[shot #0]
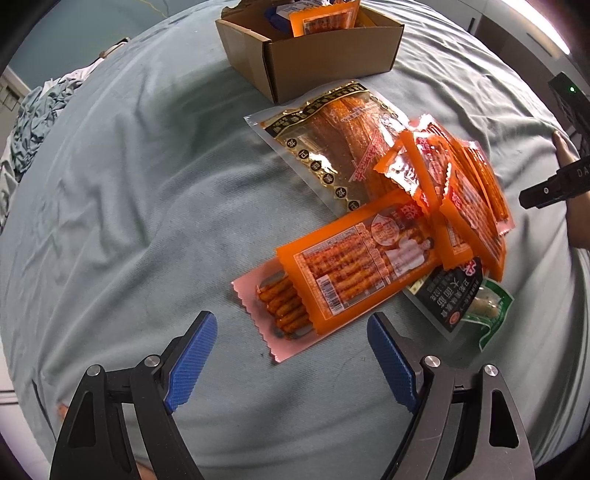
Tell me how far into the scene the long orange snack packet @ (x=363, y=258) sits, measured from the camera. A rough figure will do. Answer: 0.14 m
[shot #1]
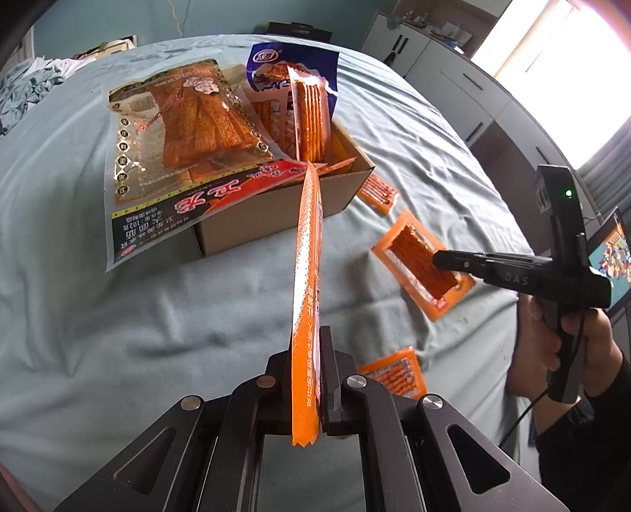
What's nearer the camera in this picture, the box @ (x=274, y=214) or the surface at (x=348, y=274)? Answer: the box @ (x=274, y=214)
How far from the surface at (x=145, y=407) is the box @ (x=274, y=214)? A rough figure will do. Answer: 0.20 m
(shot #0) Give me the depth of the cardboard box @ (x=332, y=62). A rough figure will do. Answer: 0.16 m
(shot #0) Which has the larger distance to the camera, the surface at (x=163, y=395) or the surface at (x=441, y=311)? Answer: the surface at (x=441, y=311)
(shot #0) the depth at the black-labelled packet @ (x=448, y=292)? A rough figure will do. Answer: 0.14 m
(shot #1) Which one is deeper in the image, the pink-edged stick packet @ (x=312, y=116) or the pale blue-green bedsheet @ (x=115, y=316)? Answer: the pink-edged stick packet
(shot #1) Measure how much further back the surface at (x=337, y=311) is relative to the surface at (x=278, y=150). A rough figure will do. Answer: 0.05 m
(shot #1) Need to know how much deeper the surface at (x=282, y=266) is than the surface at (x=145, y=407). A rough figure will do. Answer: 0.10 m
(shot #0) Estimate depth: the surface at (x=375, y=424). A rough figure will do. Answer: 0.12 m
